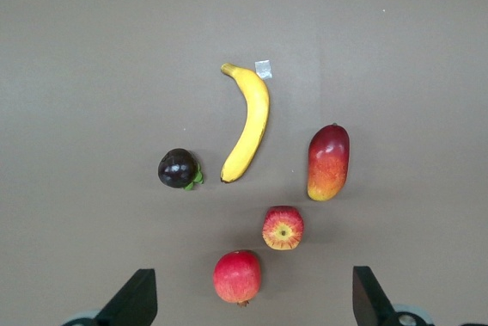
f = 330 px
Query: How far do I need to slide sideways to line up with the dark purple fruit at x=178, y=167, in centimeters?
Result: left by 14.1
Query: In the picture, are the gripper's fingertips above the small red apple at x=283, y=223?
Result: no
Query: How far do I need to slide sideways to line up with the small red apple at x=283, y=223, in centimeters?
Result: right by 1.9
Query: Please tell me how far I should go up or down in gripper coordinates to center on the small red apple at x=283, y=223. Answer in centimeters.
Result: down by 7.8
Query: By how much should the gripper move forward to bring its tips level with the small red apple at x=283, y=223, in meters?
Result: 0.332
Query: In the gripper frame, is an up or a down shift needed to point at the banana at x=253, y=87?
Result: up
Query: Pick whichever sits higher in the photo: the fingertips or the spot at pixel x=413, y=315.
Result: the fingertips
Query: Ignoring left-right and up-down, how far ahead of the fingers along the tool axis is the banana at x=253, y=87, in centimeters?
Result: 35.8
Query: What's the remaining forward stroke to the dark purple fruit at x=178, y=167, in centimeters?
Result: 34.3
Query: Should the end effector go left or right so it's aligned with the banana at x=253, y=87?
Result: left
